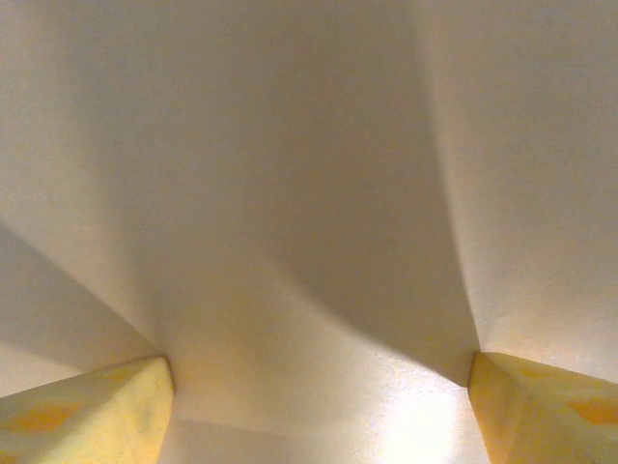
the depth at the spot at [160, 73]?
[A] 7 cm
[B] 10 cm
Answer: A
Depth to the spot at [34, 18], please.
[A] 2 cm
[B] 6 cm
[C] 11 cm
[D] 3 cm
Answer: B
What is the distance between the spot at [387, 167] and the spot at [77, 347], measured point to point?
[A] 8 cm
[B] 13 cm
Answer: A
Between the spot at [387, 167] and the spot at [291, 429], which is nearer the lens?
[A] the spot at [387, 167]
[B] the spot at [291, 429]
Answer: A
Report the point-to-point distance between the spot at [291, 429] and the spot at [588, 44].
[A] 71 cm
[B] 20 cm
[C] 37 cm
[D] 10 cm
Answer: D
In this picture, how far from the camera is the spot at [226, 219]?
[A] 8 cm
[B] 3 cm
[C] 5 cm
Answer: A
